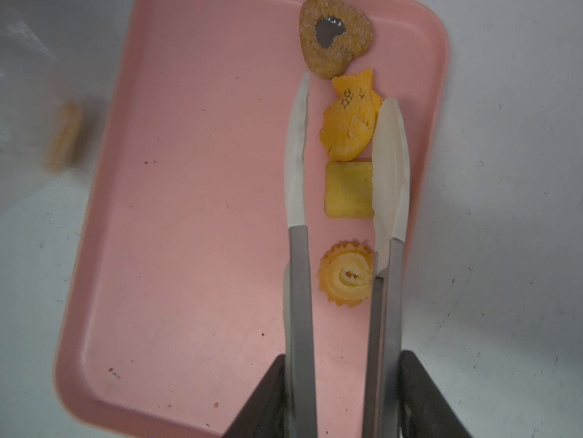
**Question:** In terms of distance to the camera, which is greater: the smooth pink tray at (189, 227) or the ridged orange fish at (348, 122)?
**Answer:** the smooth pink tray

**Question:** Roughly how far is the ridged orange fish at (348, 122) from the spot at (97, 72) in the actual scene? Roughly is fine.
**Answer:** around 8 in

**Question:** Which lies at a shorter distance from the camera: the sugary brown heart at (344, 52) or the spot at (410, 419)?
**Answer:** the spot at (410, 419)

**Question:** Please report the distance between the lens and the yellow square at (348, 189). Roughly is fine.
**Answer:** around 6 in

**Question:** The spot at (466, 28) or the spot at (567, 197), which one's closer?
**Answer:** the spot at (567, 197)

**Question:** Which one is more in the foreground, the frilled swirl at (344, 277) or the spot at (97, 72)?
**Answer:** the frilled swirl at (344, 277)

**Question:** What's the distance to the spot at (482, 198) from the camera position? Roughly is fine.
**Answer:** around 6 in

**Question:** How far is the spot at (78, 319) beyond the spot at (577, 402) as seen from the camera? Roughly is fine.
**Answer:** around 3 in

